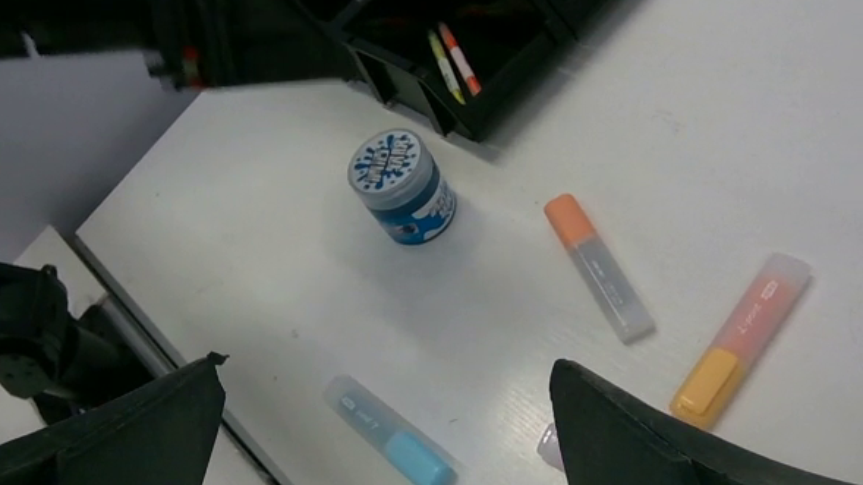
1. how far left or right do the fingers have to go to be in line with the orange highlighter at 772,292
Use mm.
Right: 219 millimetres.
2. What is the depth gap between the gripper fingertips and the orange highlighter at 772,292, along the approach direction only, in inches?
About 5.4 inches.
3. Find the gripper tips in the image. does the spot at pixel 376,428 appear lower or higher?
Lower.
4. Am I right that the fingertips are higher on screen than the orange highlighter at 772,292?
No.
